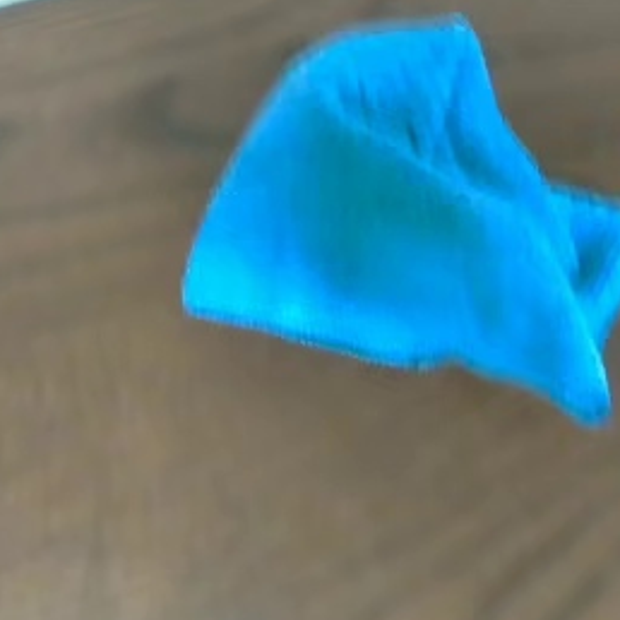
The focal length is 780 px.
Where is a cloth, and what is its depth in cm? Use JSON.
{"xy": [392, 248], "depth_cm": 27.4}
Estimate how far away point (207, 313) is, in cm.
31.1
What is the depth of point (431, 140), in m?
0.291
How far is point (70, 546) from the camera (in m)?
0.288
